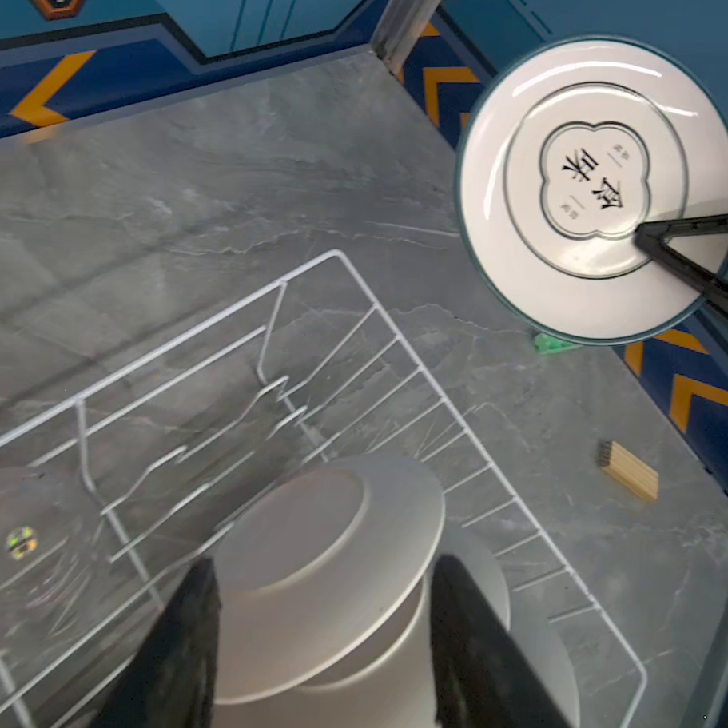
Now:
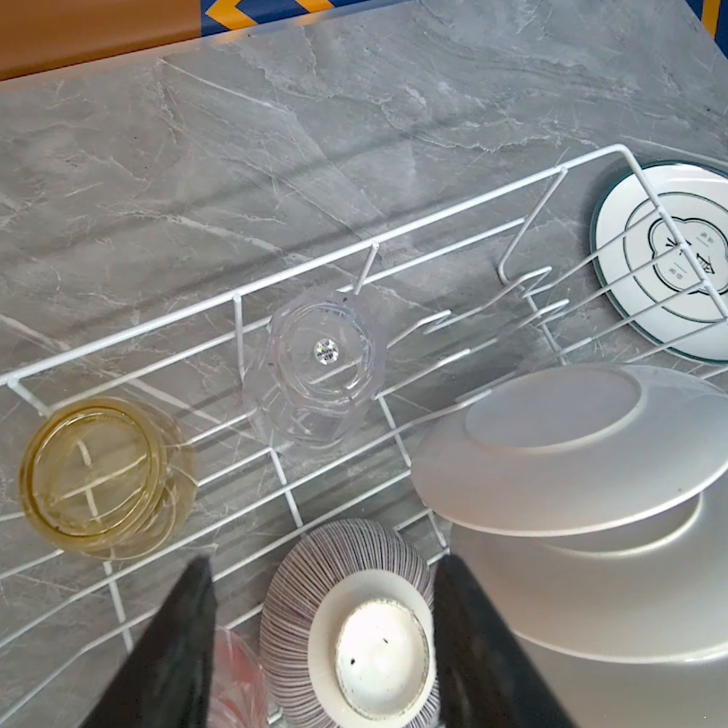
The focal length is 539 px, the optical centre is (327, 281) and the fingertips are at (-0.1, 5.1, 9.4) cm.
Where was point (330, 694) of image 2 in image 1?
out of view
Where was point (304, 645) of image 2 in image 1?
out of view
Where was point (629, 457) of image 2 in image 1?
[347, 578]
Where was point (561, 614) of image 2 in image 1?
out of view
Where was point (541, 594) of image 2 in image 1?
out of view
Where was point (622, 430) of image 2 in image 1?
[348, 541]
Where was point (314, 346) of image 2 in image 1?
[5, 539]
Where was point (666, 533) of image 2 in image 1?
[397, 635]
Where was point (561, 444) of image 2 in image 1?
[296, 573]
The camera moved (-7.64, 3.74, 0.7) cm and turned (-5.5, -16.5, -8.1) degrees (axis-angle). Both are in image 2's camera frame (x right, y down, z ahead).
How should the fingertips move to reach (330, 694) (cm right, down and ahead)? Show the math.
In image 1: out of view, so can't triangulate
Estimated depth ≈ 26.7 cm
Right of the camera ≈ 0.2 cm
Down from the camera ≈ 19.2 cm
From the fingertips = (right, down, depth) − fingertips = (0.2, 19.2, 26.7) − (-0.1, 5.1, 9.4) = (0.3, 14.1, 17.3) cm
Would the fingertips close on that exact spot? no
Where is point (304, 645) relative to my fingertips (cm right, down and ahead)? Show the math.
In image 1: out of view, so can't triangulate
Estimated depth ≈ 27.9 cm
Right of the camera ≈ -1.2 cm
Down from the camera ≈ 17.6 cm
From the fingertips = (right, down, depth) − fingertips = (-1.2, 17.6, 27.9) − (-0.1, 5.1, 9.4) = (-1.1, 12.5, 18.5) cm
Would the fingertips close on that exact spot? no
